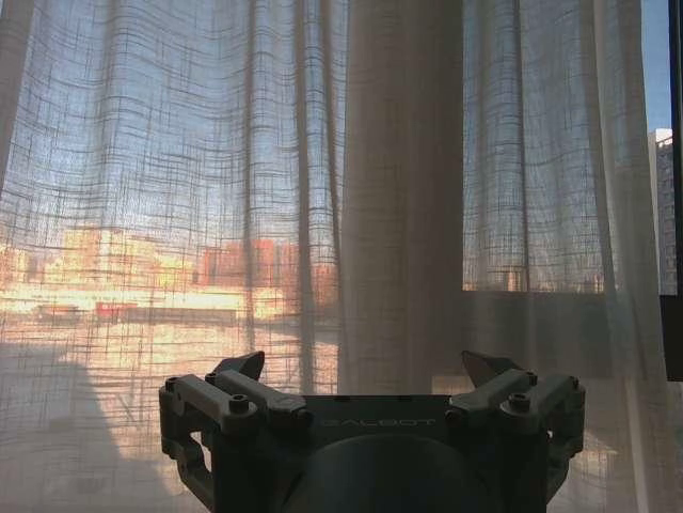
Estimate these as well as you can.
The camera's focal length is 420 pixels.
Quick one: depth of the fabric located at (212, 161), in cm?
Approx. 97.3 cm
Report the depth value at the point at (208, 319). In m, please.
Approx. 0.914 m
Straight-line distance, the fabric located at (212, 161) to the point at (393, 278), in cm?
Approx. 49.3 cm
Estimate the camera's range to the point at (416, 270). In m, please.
Approx. 0.906 m
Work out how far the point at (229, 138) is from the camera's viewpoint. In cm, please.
Approx. 97.6 cm
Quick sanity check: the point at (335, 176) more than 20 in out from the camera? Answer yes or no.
Yes
